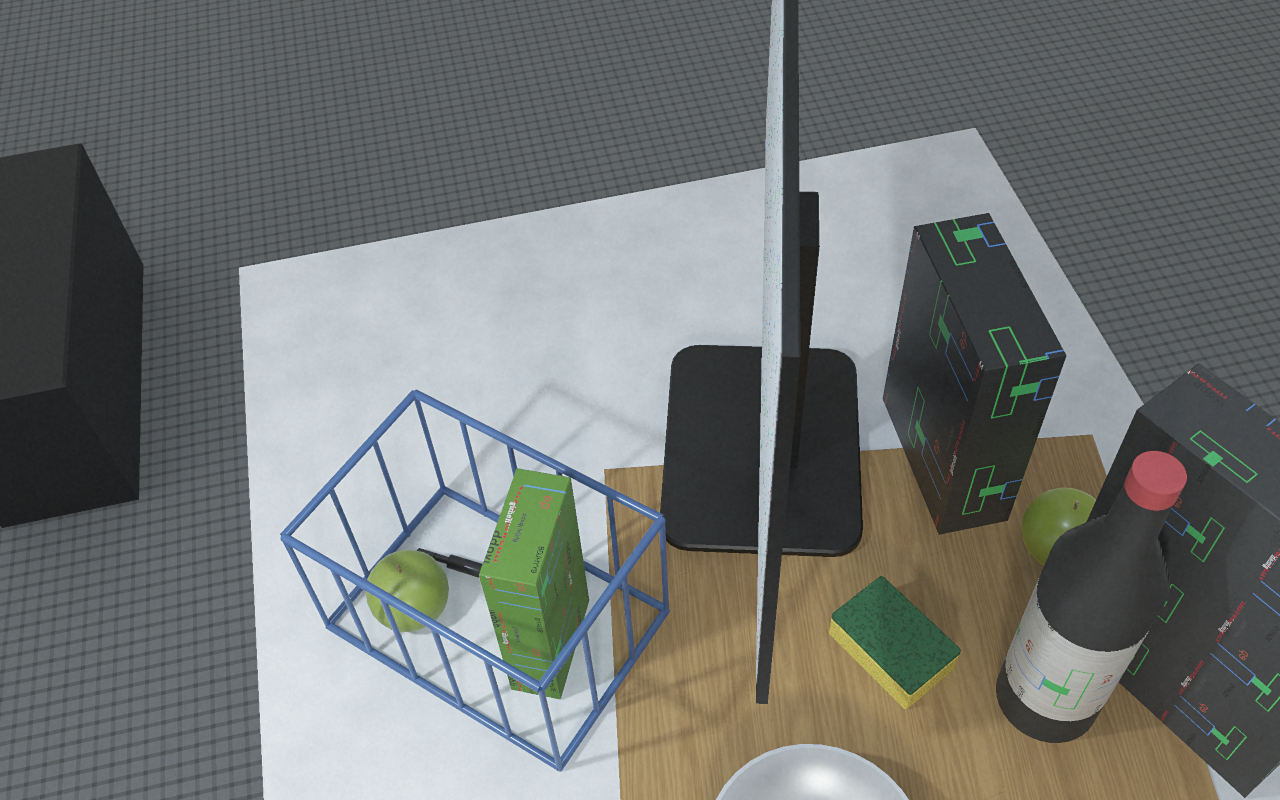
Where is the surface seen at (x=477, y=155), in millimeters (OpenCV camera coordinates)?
(-307, -461, 2371)

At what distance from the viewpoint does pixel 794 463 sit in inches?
42.48

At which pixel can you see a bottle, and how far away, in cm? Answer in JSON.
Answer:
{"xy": [1091, 608], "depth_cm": 78.9}

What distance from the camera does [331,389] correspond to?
1173 millimetres

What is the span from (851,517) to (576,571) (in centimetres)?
24.7

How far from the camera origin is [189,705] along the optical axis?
1.709m

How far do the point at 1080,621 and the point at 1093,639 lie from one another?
0.019 meters

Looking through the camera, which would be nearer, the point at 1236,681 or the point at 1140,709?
the point at 1236,681

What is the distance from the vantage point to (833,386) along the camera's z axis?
1137 millimetres

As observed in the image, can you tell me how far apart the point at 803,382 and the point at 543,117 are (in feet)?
5.144

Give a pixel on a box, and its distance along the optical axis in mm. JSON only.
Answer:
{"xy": [969, 371], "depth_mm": 906}

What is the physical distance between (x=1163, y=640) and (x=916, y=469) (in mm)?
256

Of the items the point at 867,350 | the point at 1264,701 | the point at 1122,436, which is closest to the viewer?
the point at 1264,701

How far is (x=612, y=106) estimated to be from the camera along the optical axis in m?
2.443

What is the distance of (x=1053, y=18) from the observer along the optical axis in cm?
255.5

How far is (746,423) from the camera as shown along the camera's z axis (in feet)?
3.660

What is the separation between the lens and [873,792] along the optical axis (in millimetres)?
898

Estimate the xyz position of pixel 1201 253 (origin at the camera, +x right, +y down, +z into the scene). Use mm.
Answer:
(957, -250, 2142)

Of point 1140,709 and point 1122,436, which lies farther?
point 1122,436
